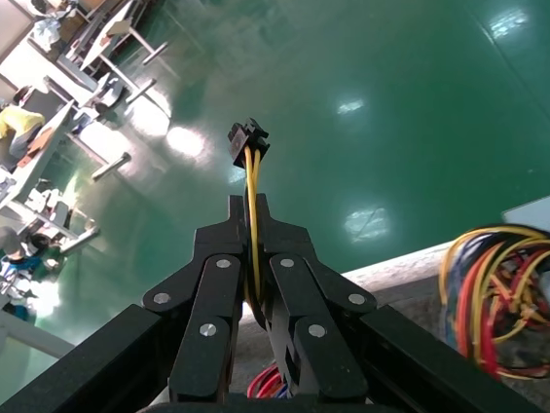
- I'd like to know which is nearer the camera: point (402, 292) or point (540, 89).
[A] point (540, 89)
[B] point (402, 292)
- [B] point (402, 292)
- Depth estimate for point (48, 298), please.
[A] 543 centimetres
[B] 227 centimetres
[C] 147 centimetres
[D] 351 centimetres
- [D] 351 centimetres
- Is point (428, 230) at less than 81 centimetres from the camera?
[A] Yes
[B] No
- [B] No
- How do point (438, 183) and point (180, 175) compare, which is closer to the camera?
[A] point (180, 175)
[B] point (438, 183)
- [B] point (438, 183)
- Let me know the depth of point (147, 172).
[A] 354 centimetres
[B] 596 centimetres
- [A] 354 centimetres
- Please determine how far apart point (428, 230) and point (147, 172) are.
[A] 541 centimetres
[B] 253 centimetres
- [B] 253 centimetres
